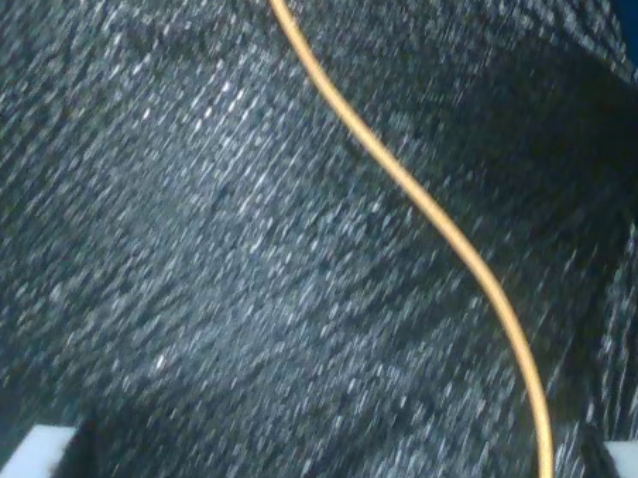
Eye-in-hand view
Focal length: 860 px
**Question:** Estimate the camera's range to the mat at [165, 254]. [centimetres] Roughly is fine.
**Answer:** approx. 45 cm

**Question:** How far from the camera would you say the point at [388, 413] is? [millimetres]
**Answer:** approx. 448 mm

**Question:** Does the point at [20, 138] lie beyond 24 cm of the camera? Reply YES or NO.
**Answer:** YES

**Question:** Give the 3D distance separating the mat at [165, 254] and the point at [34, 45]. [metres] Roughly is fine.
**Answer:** approx. 0.14 m

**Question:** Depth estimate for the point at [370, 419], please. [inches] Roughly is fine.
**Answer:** approx. 18 in

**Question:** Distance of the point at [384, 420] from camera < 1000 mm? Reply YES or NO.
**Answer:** YES

